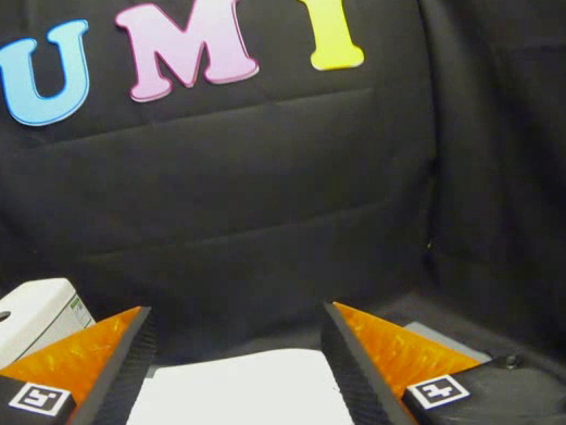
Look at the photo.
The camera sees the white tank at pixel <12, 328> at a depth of 15.6 inches.
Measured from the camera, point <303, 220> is 40.5 inches away.
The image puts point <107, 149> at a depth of 34.4 inches.
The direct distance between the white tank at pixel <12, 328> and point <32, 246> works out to 25.5 inches.
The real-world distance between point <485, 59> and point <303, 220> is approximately 29.9 inches.
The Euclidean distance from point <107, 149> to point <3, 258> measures 23.2 inches.
